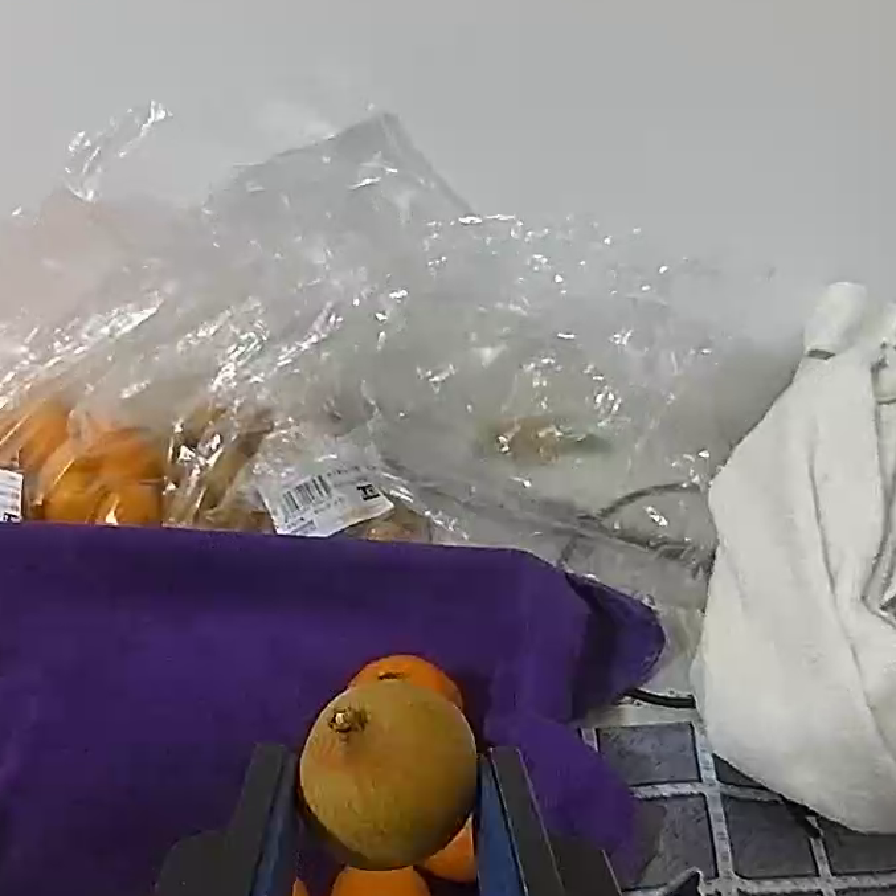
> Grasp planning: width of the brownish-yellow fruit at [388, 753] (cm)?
Roughly 2.5 cm.
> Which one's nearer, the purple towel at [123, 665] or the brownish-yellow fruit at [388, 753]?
The brownish-yellow fruit.
